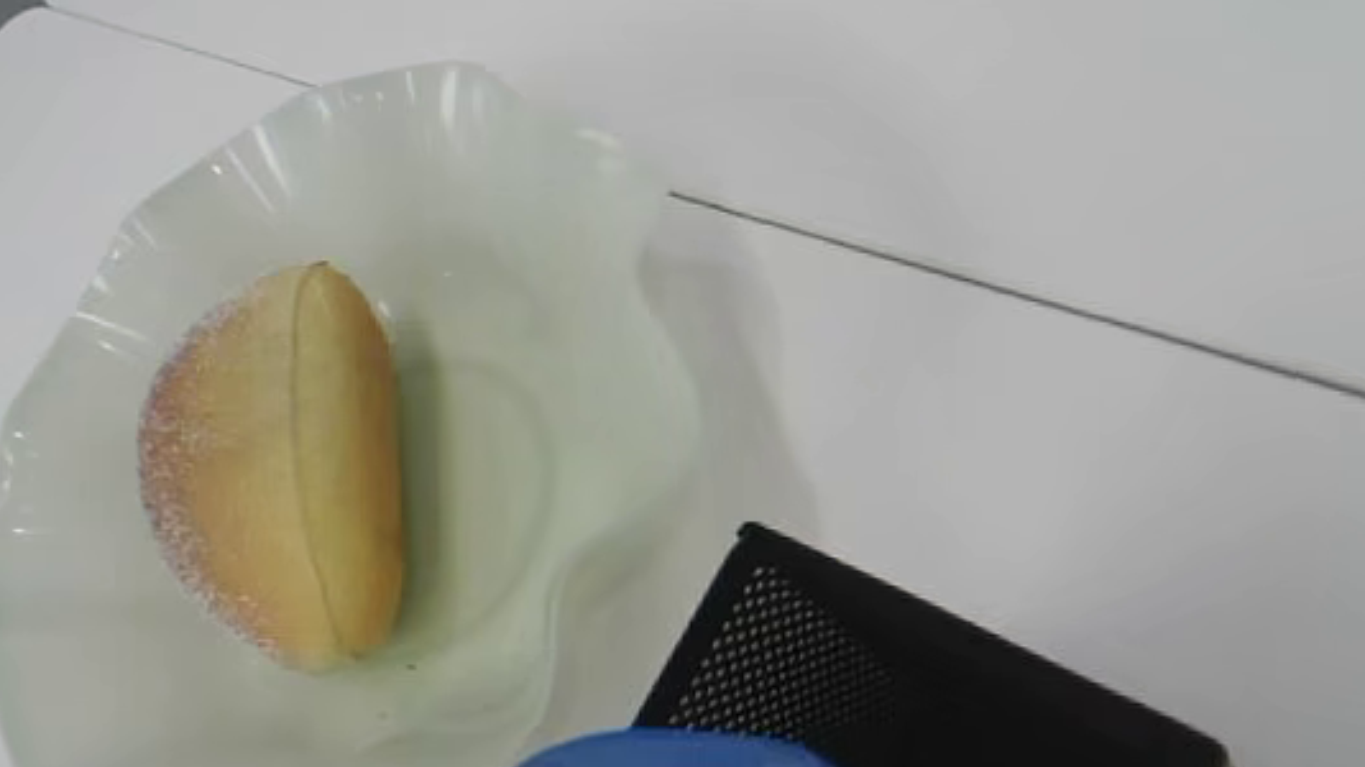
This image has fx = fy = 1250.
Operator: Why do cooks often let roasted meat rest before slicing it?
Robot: Resting helps the meat hold on to its juices when it is cut.
Operator: I'd like the distance from the camera to the bread at (287,461). Roughly is fine.
Robot: 315 mm
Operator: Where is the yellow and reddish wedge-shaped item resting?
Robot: It is in the pale green wavy-edged dish.
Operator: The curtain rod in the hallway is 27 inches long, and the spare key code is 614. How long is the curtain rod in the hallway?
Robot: 27 inches
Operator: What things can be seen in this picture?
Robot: a wavy dish, a yellowish wedge-shaped item, a black mesh object, part of something blue, a white surface
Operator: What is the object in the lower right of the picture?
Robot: a black object with a mesh side
Operator: For a two-finger grasp, how wide is the bread at (287,461)? Roughly is fine.
Robot: 65 mm
